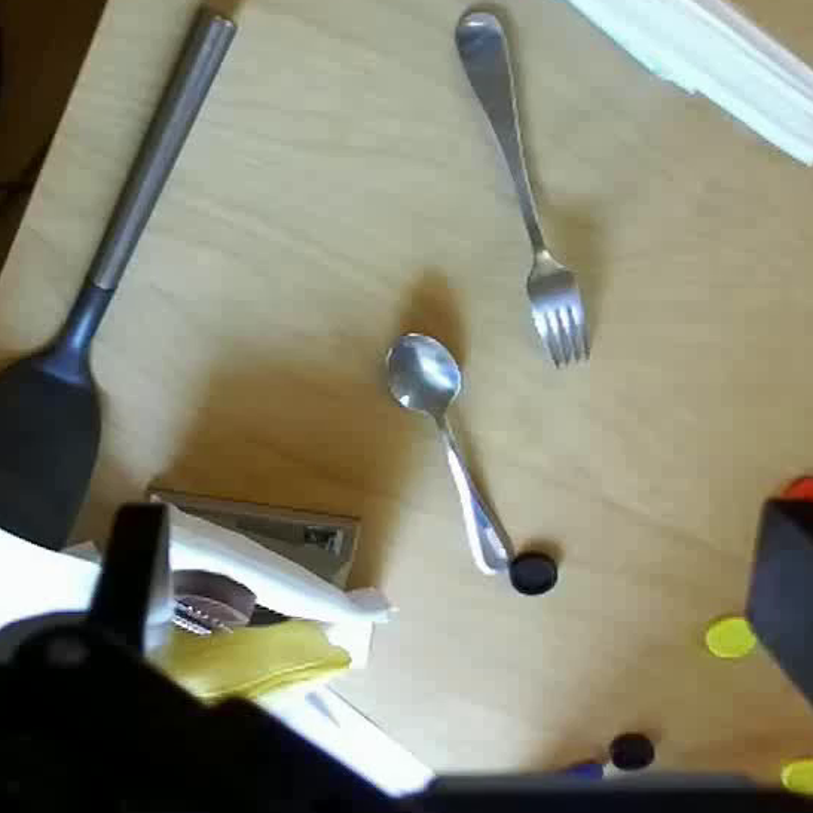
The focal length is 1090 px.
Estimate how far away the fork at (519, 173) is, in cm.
61.1
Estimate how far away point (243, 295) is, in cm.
63.3
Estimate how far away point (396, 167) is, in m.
0.591
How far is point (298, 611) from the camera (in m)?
0.657
